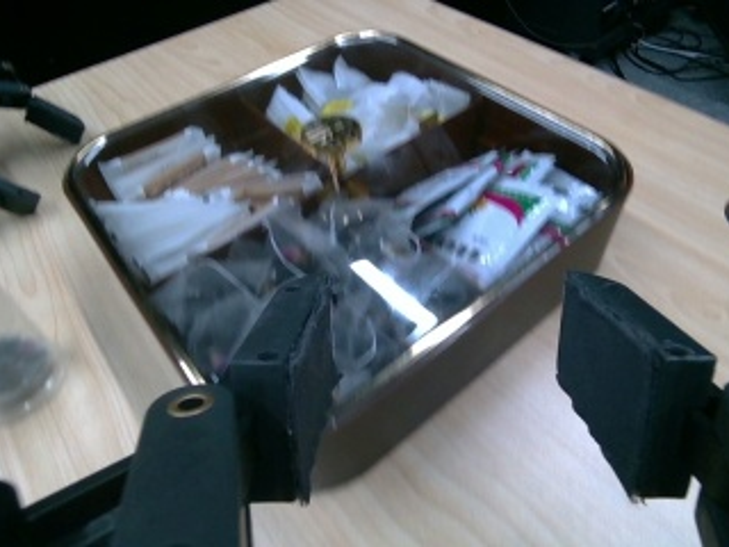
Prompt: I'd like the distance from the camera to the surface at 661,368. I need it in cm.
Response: 6.4 centimetres

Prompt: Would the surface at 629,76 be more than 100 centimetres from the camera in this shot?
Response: Yes

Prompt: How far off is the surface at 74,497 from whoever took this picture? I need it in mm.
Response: 62 millimetres

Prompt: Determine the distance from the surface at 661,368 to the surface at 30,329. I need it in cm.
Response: 29.8 centimetres

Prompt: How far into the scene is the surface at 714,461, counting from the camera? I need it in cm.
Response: 6.2 centimetres

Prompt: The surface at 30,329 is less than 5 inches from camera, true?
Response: No

